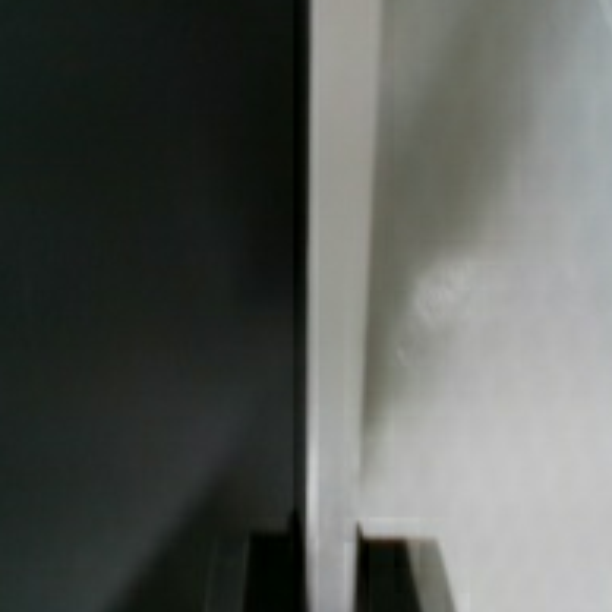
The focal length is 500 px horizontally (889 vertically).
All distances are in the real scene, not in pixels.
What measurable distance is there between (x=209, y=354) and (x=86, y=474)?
3.5 cm

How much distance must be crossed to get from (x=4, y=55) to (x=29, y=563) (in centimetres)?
7.1

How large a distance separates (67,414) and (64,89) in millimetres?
42

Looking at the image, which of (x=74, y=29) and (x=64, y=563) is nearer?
(x=74, y=29)

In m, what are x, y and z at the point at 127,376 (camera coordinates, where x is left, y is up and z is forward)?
(0.039, -0.009, 0.108)

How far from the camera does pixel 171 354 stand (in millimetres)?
107

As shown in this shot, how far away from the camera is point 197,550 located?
12.3 centimetres

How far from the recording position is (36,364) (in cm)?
10.8

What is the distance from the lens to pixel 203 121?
94 mm

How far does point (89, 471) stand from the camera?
11.6cm

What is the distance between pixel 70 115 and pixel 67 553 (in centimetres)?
6.4

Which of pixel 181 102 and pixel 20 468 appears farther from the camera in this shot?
pixel 20 468

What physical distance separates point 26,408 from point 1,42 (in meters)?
0.045

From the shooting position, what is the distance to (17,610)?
0.128 metres

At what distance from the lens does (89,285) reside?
0.337 feet

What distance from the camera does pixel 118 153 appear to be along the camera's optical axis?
0.314 ft

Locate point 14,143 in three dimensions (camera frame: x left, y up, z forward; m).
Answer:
(0.056, 0.018, 0.096)

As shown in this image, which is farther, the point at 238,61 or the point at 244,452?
the point at 244,452

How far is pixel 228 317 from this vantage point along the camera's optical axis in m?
0.105

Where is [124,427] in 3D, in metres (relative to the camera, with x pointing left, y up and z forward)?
(0.041, -0.015, 0.112)

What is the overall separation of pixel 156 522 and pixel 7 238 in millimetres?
48
